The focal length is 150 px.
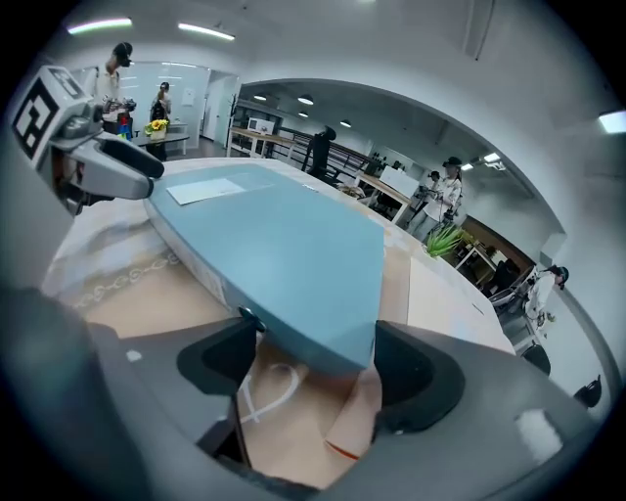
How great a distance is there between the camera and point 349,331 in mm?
86

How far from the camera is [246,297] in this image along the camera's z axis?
8.4 cm

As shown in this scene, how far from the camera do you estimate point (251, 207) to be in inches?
6.05

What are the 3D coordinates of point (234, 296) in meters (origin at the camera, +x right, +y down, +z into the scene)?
(-0.056, 0.033, 0.091)

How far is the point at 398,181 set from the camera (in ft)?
5.712

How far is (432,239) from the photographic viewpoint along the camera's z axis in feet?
0.973

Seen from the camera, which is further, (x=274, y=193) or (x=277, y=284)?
(x=274, y=193)

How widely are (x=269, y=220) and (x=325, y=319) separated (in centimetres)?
10.9

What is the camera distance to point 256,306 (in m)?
0.083

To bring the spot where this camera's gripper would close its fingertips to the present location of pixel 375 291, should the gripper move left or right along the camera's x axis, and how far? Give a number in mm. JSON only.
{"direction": "right", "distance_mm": 59}

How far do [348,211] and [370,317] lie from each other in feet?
0.613

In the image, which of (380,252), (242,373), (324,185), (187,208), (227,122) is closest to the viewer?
(242,373)

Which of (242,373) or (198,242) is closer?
(242,373)

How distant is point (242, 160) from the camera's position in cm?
50.0

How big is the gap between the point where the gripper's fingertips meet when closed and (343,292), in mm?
35

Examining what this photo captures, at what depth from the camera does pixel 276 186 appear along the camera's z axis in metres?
0.225

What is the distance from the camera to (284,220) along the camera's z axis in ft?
0.512

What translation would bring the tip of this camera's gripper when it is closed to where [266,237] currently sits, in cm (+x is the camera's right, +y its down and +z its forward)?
(-3.7, -6.3, 2.0)

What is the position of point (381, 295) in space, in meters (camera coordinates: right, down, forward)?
(0.099, 0.070, 0.207)

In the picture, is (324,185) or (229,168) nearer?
(229,168)

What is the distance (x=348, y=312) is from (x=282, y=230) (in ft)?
0.312

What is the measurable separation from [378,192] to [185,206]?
3250 mm

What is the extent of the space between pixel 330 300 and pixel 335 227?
0.106 m

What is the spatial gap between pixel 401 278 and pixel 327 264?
0.689 feet

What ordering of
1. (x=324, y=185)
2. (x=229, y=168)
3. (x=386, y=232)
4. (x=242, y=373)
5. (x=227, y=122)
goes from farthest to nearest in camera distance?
(x=227, y=122) > (x=324, y=185) > (x=386, y=232) > (x=229, y=168) > (x=242, y=373)

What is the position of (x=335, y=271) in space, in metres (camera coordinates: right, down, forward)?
(0.016, 0.020, 0.124)

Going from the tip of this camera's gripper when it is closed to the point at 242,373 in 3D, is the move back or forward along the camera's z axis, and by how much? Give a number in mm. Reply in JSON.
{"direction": "back", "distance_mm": 42}
